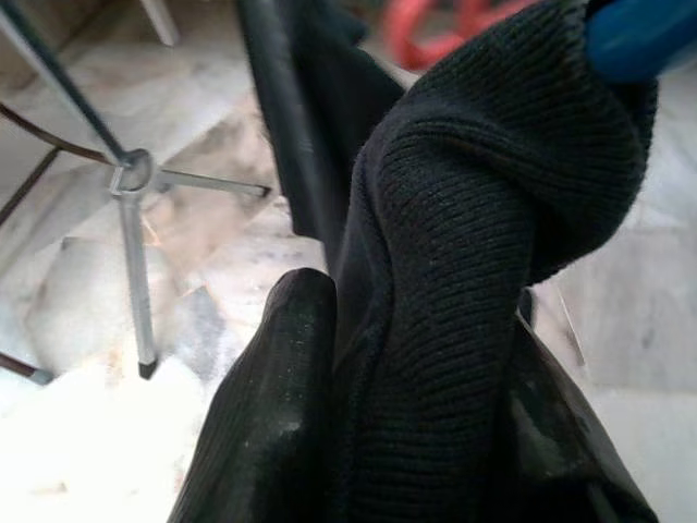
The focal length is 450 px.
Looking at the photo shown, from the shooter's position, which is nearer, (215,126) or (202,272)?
(202,272)

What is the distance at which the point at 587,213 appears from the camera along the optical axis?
0.06m

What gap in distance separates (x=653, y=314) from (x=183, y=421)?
0.83m

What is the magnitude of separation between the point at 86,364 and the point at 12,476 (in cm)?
19.8

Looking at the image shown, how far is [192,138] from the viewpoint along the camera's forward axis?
1.08 metres

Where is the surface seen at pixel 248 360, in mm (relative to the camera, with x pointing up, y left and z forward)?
(-15, 15, 64)

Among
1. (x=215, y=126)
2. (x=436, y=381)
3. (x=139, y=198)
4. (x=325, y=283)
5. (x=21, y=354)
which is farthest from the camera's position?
(x=215, y=126)

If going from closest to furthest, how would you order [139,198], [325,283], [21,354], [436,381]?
1. [436,381]
2. [325,283]
3. [139,198]
4. [21,354]

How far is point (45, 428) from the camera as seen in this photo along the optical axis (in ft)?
2.49

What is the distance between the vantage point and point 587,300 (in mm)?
789

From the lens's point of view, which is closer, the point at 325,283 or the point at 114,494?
the point at 325,283

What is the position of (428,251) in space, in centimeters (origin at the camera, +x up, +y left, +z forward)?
(0.1, -1.0, 5.9)

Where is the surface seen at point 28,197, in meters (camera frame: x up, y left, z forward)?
(0.147, 0.769, 1.035)

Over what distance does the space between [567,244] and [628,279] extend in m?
0.88

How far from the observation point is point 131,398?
2.520 feet

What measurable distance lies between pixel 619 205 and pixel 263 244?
2.840 ft

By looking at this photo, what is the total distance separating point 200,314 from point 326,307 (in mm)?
818

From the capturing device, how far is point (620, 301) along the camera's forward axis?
2.572 feet

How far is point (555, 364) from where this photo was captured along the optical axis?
0.06 metres

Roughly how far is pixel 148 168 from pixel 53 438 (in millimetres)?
499

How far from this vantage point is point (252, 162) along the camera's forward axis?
101.0cm

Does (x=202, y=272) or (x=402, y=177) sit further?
(x=202, y=272)

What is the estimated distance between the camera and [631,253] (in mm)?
830
